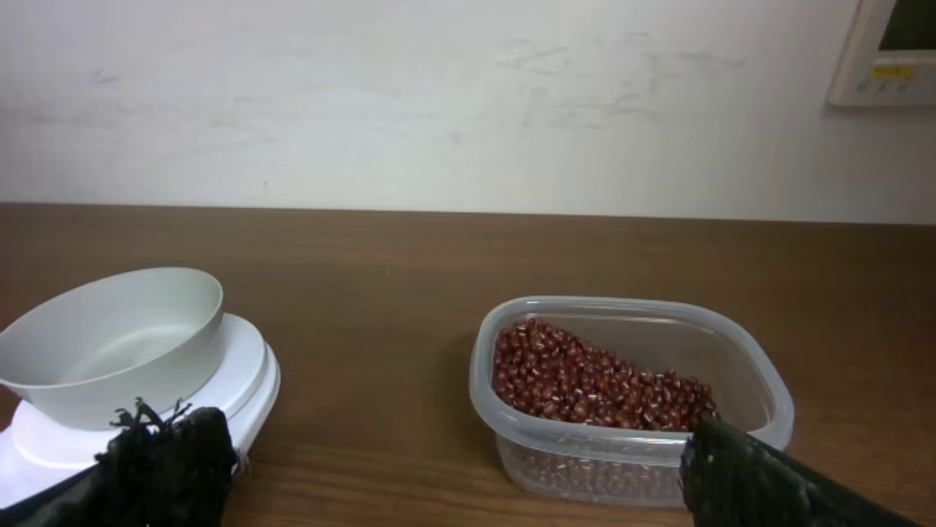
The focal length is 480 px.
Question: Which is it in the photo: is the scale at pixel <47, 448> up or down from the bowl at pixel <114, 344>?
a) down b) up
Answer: a

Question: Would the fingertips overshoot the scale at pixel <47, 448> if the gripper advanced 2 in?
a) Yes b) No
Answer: b

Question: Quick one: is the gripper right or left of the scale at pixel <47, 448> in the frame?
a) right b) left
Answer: a

